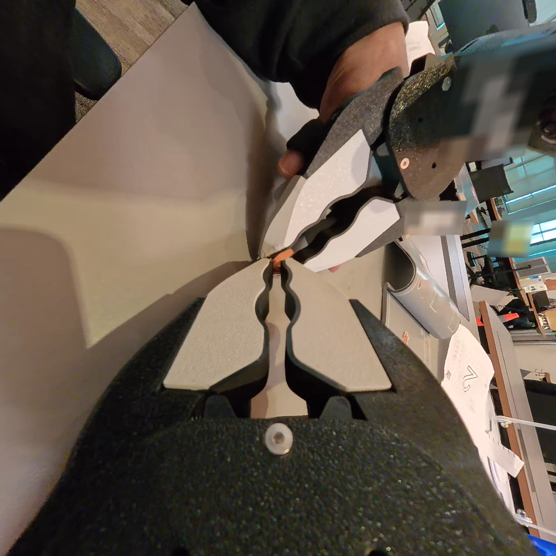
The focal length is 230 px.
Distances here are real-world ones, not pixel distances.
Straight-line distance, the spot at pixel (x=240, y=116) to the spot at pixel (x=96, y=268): 16 centimeters.
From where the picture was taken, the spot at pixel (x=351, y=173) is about 14 centimeters away.
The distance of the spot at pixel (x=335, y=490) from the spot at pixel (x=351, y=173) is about 14 centimeters.
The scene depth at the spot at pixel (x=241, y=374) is 7 centimeters.
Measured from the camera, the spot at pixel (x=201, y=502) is 4 centimeters away.
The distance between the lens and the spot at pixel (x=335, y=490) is 4 centimeters.
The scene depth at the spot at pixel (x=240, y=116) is 19 centimeters.
